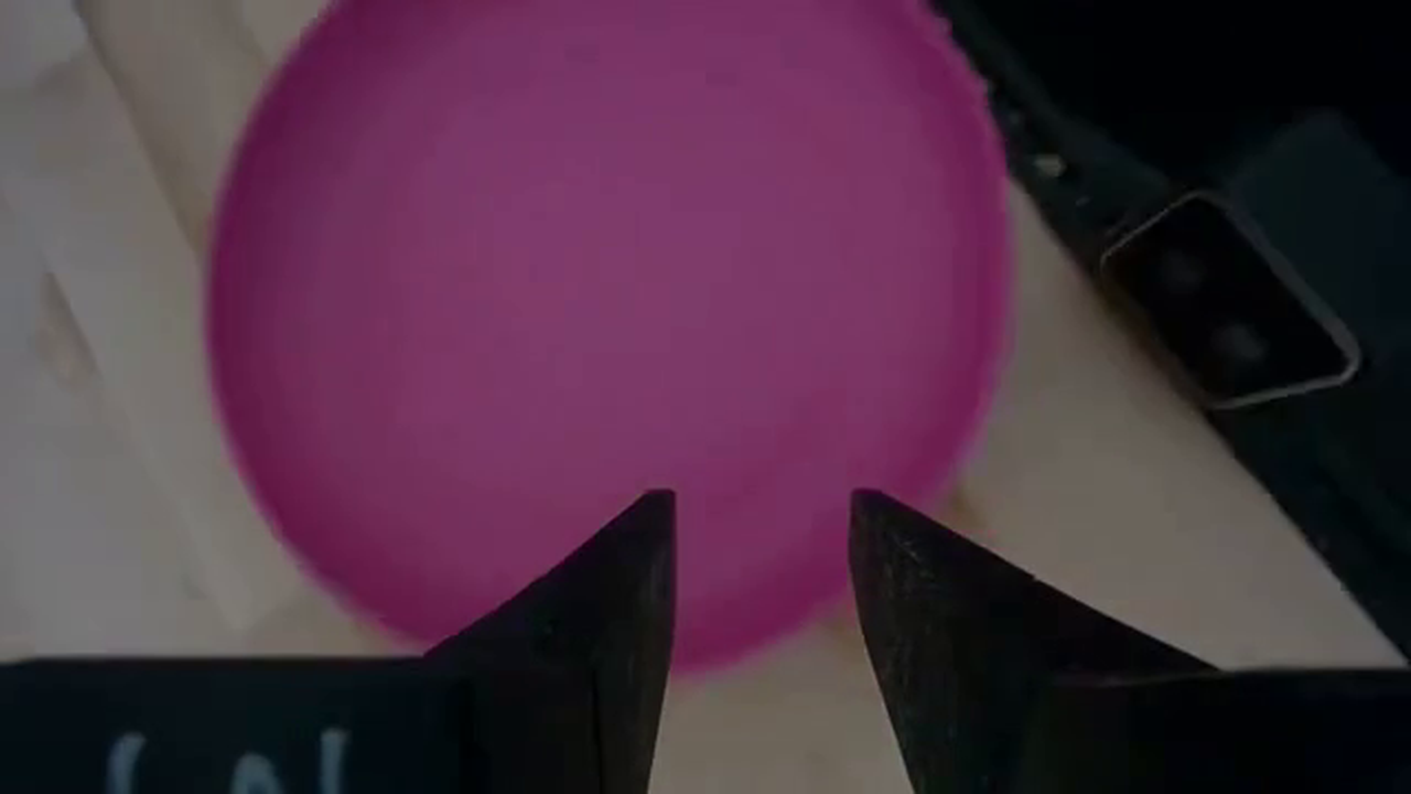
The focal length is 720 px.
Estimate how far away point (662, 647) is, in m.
0.090
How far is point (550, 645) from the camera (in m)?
0.061
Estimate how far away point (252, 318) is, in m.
0.181
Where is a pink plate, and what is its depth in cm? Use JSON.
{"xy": [609, 272], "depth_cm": 18.8}
